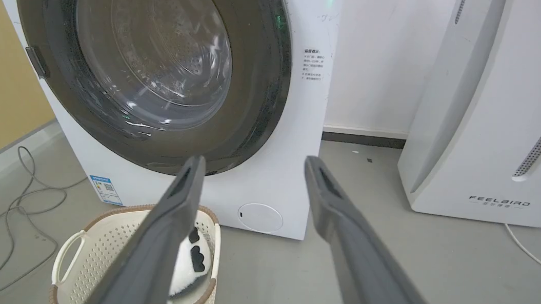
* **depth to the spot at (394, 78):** 87.6 cm.
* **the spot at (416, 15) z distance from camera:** 75.9 cm.
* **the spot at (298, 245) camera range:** 67.6 cm.
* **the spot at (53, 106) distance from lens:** 53.2 cm.
